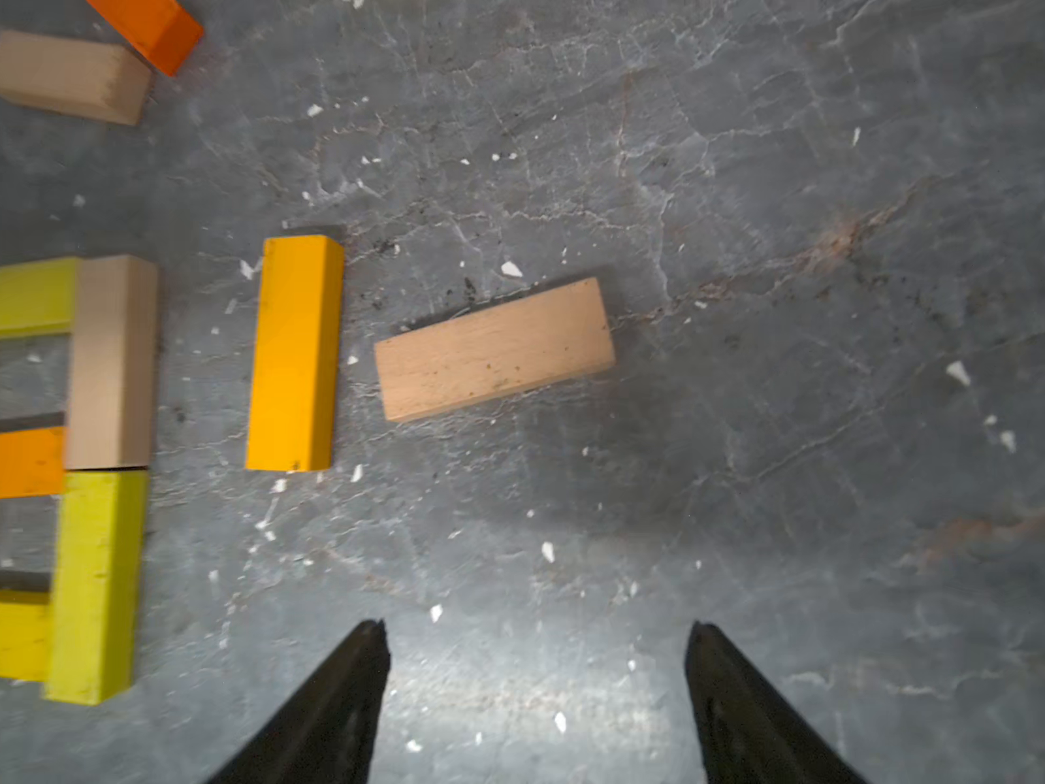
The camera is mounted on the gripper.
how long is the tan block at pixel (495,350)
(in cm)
It's 9.2 cm long.

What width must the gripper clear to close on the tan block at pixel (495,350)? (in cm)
About 3.2 cm, judging by the image.

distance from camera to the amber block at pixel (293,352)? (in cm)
18.0 cm or so.

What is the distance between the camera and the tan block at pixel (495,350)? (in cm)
About 16.6 cm from the camera.

